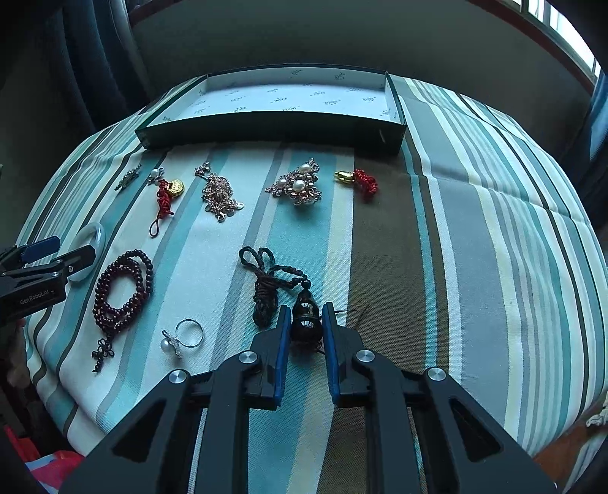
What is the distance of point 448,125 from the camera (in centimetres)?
25.4

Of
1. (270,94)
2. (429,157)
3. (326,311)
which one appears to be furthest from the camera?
(270,94)

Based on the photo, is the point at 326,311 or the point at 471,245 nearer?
the point at 326,311

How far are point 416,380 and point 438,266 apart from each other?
0.335ft

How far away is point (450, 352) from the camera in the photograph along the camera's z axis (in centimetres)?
11.6

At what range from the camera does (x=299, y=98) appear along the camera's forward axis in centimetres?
28.4

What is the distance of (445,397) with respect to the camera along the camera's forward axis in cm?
5.2

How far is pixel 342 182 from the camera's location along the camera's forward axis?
0.189 meters

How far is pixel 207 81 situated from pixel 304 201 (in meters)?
0.393

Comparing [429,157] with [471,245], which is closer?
[471,245]

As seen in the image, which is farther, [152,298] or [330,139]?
[330,139]

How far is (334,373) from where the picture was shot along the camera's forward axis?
7.2 cm

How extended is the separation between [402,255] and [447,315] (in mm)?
53

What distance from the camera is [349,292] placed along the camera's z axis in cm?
14.1

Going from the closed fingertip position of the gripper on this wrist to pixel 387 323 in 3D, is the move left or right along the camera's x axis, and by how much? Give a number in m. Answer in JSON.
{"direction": "right", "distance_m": 0.048}

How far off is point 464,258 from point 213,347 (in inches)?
7.34

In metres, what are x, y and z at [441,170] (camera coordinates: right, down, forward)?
(0.138, -0.087, 0.197)

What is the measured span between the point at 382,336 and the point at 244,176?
0.174m

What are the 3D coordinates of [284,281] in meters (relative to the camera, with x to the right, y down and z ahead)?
(-0.013, 0.016, 0.144)

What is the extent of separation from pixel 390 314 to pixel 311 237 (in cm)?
7.5

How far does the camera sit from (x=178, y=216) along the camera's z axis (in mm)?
180

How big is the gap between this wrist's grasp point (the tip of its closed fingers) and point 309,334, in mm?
17

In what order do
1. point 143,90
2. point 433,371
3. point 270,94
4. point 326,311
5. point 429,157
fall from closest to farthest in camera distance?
point 433,371 < point 326,311 < point 429,157 < point 270,94 < point 143,90

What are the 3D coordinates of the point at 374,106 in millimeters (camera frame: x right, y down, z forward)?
(95, -208, 267)

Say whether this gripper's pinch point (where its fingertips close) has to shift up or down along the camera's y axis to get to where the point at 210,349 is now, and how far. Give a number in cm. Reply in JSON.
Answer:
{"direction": "down", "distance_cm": 2.1}

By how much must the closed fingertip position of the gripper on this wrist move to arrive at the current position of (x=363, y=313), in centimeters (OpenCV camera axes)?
(3.4, -0.1, 0.5)

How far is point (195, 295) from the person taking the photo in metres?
0.144
